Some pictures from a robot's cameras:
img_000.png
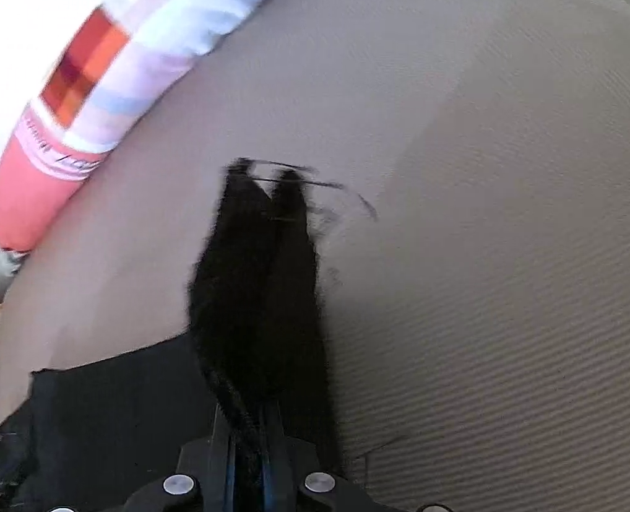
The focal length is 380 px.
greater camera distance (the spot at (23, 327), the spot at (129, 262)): the spot at (23, 327)
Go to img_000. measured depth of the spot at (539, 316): 138 mm
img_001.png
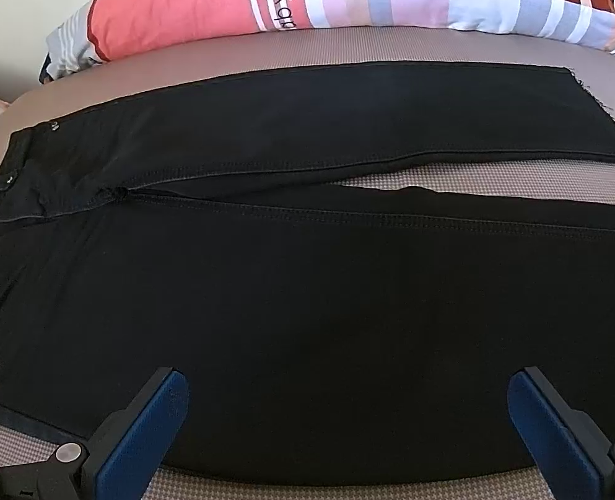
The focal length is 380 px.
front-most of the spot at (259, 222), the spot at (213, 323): the spot at (213, 323)
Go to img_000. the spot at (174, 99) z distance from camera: 413 mm
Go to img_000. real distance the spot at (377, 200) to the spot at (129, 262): 255 mm
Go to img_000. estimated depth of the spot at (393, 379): 164 mm
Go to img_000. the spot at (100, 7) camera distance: 330 mm
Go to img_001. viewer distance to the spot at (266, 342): 210 mm
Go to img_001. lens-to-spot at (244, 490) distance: 161 mm
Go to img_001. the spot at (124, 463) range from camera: 70 mm
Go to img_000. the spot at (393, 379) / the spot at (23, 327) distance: 678 mm
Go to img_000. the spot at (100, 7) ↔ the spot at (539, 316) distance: 501 mm
